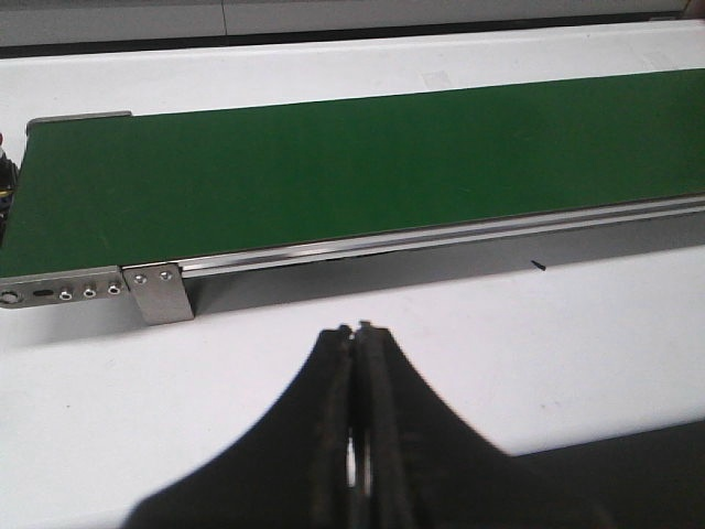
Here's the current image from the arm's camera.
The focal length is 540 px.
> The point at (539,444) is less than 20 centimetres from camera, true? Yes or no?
no
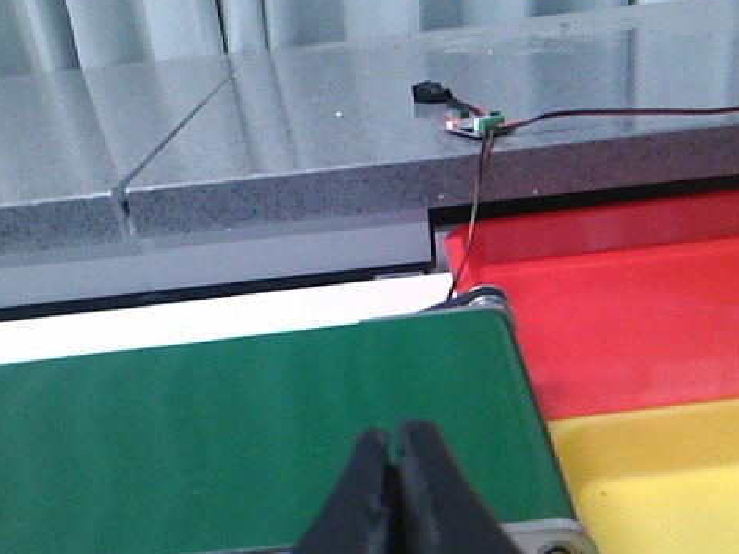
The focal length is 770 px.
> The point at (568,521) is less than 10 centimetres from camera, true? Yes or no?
no
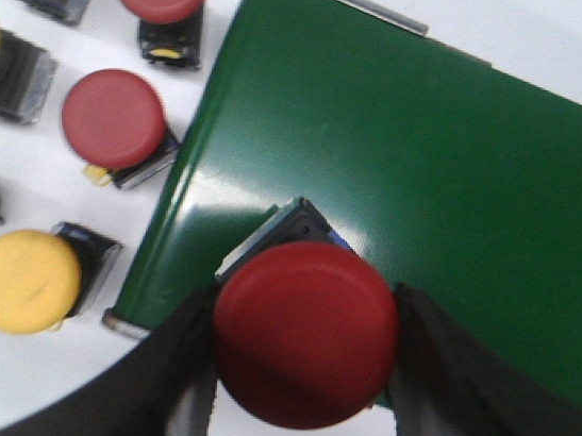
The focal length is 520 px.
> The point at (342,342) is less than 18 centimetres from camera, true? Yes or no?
yes
